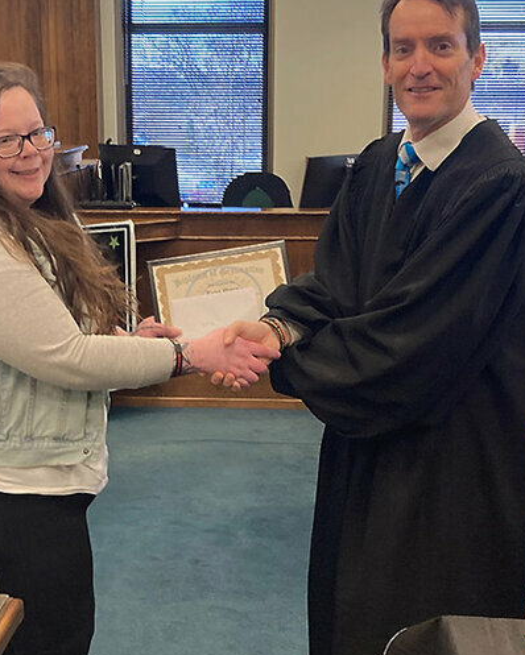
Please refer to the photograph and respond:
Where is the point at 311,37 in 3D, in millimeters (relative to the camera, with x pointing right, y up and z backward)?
(328, 1931, -6903)

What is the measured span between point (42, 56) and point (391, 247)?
529 centimetres

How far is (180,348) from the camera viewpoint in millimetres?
1817

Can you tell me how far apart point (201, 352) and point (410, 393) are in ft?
1.27

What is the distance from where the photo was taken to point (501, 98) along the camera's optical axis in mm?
7053

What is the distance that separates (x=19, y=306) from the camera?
5.07 feet

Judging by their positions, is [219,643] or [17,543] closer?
[17,543]

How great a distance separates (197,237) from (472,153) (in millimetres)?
3638

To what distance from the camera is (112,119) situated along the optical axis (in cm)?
709

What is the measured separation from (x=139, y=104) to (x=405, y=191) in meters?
5.55

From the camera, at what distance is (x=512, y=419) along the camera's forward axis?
1.84 m

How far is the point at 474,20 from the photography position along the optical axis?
1.78 m

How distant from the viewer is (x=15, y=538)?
1.66 metres

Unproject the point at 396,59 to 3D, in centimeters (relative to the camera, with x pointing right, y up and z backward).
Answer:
(23, 46, -180)

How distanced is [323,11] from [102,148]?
7.08 ft

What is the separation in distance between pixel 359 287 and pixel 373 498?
0.41 m

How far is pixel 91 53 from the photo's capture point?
6597 millimetres

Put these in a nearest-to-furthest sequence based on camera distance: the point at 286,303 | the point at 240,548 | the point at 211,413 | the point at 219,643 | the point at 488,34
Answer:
the point at 286,303 < the point at 219,643 < the point at 240,548 < the point at 211,413 < the point at 488,34

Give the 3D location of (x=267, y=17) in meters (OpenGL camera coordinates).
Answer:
(0.03, 2.08, -6.96)

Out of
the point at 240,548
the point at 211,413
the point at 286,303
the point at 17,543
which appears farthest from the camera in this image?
the point at 211,413

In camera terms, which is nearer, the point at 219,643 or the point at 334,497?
the point at 334,497

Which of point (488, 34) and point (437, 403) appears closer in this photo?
point (437, 403)

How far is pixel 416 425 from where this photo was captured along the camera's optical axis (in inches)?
71.4
